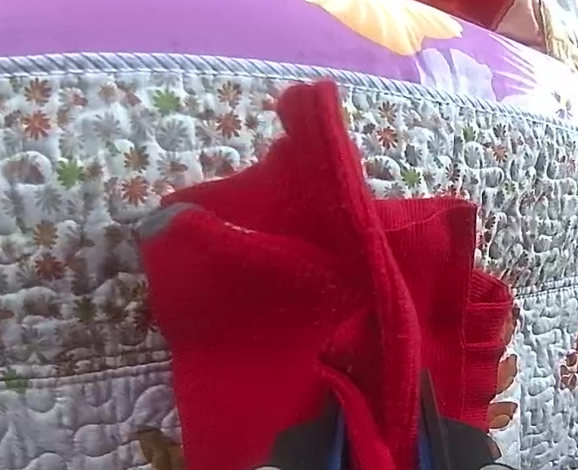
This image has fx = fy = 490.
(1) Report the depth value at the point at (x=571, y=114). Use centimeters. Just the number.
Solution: 38.3
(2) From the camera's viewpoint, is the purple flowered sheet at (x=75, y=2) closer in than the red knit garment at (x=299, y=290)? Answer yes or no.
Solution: No
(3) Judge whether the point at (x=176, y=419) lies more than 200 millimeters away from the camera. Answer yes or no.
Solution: Yes
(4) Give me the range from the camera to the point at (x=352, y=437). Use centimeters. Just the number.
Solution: 9.0
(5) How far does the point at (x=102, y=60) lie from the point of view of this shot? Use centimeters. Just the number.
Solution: 22.2
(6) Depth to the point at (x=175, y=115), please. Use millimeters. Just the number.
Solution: 241
